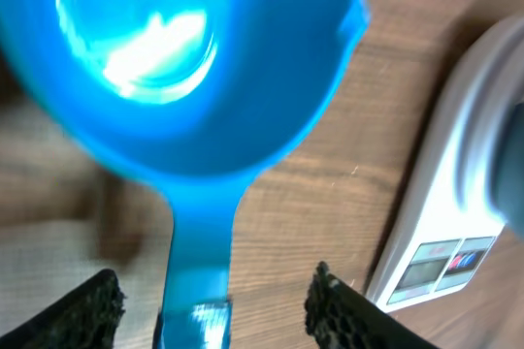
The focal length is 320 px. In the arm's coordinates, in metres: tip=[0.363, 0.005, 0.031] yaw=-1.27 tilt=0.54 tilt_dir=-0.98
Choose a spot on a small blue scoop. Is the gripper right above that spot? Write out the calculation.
Small blue scoop: at (185, 85)
Spot straight below the gripper: (166, 228)
Gap right in the image ≈ 0.010 m
Gap up in the image ≈ 0.058 m
Image right, in the arm's axes = (cos(yaw), sin(yaw)) = (cos(-1.27), sin(-1.27)) = (0.296, -0.955)
Image up, in the arm's axes = (-sin(yaw), cos(yaw)) = (0.955, 0.296)
Move = gap right * image right + gap up * image up = 0.010 * (0.296, -0.955) + 0.058 * (0.955, 0.296) = (0.058, 0.008) m
Goal = tip + move = (0.363, 0.005) + (0.058, 0.008) = (0.421, 0.013) m
Distance to move = sqrt(0.058^2 + 0.008^2) = 0.059 m
Lined up (within 0.02 m)? 0.059 >= 0.02, so no
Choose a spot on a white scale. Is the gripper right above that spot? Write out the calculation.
White scale: at (448, 226)
Spot straight below the gripper: (166, 228)
Gap right in the image ≈ 0.201 m
Gap up in the image ≈ -0.039 m
Image right, in the arm's axes = (cos(yaw), sin(yaw)) = (cos(-1.27), sin(-1.27)) = (0.296, -0.955)
Image up, in the arm's axes = (-sin(yaw), cos(yaw)) = (0.955, 0.296)
Move = gap right * image right + gap up * image up = 0.201 * (0.296, -0.955) + (-0.039) * (0.955, 0.296) = (0.022, -0.203) m
Goal = tip + move = (0.363, 0.005) + (0.022, -0.203) = (0.385, -0.198) m
Distance to move = sqrt(0.022^2 + (-0.203)^2) = 0.204 m
Lined up (within 0.02 m)? 0.204 >= 0.02, so no
